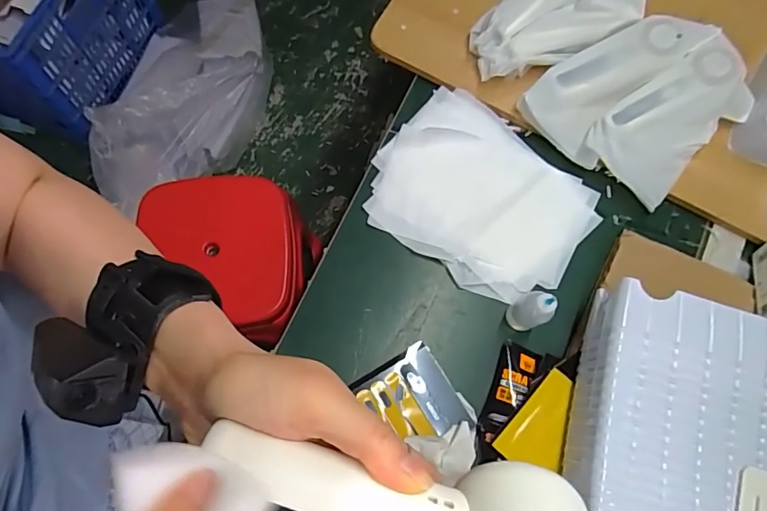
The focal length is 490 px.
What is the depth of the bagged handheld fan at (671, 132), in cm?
58.9
